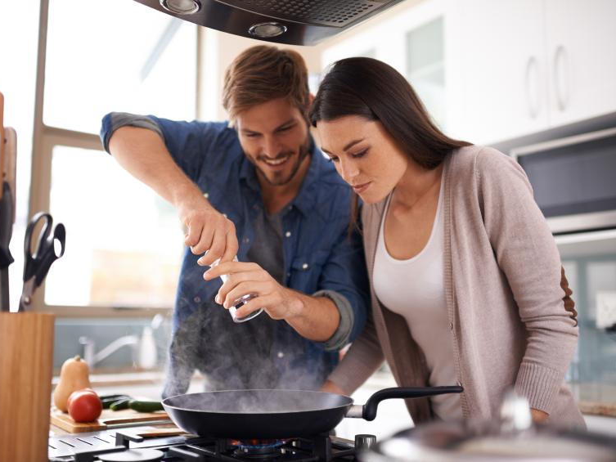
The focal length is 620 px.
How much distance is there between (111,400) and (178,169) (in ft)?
1.99

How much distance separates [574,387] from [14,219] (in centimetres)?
213

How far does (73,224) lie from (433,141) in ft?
7.82

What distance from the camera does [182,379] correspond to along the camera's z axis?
59.0 inches

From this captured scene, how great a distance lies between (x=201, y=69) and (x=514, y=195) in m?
2.87

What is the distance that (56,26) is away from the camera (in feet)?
10.3

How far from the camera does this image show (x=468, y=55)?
2.55 meters

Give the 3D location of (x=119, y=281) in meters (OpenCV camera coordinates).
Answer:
(-0.99, 0.27, 3.25)

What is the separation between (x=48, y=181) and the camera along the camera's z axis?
3008 mm

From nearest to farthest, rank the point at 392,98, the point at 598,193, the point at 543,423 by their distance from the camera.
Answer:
the point at 543,423, the point at 392,98, the point at 598,193

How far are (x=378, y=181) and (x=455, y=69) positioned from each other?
159 cm

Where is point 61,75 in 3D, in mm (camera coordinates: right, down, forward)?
(-1257, -793, 3143)

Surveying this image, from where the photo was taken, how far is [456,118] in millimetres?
2619

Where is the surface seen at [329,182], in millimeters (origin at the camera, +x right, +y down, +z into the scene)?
(51, -117, 1504)

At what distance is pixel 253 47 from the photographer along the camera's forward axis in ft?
4.60

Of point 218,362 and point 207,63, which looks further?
point 207,63

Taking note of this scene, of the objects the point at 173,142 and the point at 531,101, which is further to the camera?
the point at 531,101

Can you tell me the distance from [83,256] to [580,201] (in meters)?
2.31

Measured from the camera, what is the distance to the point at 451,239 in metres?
1.18

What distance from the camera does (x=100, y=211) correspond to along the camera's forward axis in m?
3.23

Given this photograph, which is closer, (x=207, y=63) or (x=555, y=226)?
(x=555, y=226)

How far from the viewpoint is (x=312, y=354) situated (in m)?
1.43

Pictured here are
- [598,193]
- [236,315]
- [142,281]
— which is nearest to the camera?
[236,315]
